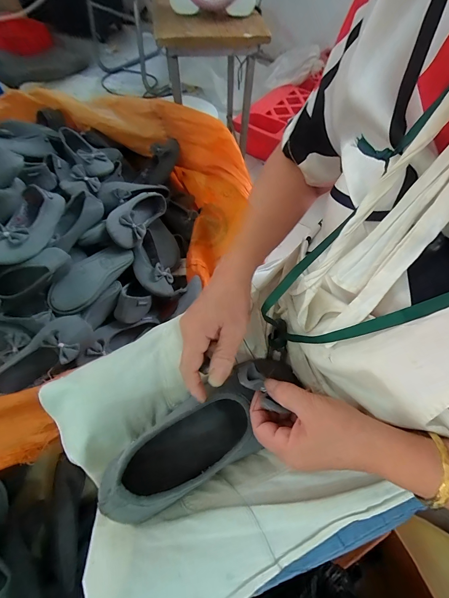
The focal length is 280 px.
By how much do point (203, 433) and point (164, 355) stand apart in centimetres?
10.3

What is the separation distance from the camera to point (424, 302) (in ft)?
0.593

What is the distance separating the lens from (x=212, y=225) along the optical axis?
2.878 feet

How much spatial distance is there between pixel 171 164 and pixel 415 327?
0.988 m

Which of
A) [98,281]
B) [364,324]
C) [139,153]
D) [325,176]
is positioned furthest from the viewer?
[139,153]

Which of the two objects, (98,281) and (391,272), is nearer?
(391,272)

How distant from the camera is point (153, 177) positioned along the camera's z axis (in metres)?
1.006

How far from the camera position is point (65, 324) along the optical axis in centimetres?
62.5

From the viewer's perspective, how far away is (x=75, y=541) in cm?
54.7

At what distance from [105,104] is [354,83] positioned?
3.713ft

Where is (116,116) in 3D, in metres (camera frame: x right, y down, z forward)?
(-0.381, -0.647, 0.996)

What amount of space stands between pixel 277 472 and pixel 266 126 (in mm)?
1309

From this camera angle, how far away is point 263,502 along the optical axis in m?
0.280

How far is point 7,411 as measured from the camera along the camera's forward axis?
55.5 centimetres

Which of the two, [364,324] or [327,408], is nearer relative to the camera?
[364,324]

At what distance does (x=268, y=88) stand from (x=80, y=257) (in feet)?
4.193

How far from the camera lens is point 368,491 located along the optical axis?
0.285 meters

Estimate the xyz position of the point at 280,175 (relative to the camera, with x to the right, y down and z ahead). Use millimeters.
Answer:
(71, -157, 355)

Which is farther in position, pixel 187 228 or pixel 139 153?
pixel 139 153

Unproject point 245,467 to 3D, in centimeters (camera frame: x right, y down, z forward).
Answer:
(2.4, 18.7, 31.1)

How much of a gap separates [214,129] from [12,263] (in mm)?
632

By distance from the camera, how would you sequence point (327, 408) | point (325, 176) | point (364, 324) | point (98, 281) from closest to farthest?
point (364, 324)
point (327, 408)
point (325, 176)
point (98, 281)

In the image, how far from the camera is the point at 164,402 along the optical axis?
345mm
